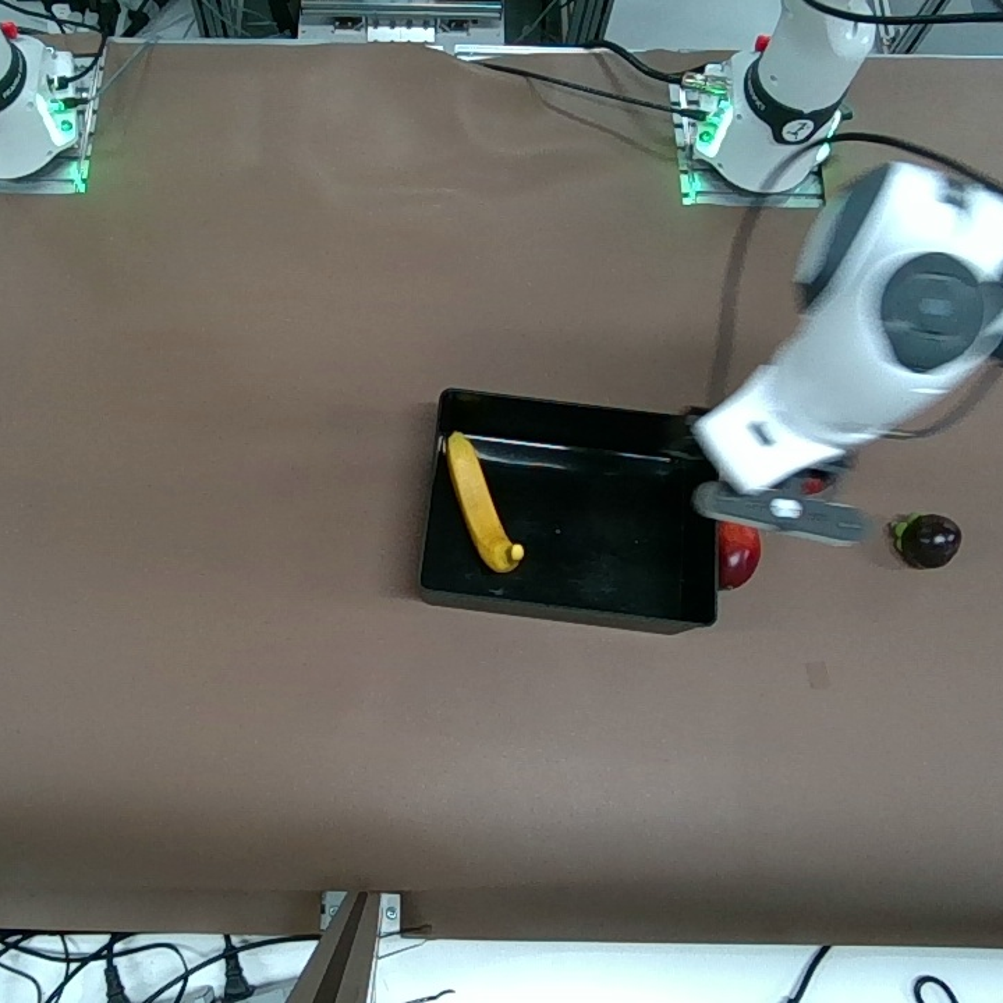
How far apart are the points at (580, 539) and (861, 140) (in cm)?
73.2
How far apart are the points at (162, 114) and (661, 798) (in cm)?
111.8
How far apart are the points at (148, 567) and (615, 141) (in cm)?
86.7
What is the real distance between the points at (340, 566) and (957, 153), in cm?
104.7
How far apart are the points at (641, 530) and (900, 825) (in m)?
0.420
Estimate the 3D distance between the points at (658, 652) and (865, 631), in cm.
24.7
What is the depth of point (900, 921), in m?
0.962
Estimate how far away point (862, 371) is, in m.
0.541
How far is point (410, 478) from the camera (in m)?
1.125
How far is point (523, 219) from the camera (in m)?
1.238
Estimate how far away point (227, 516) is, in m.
1.108
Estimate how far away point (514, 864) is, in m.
0.982
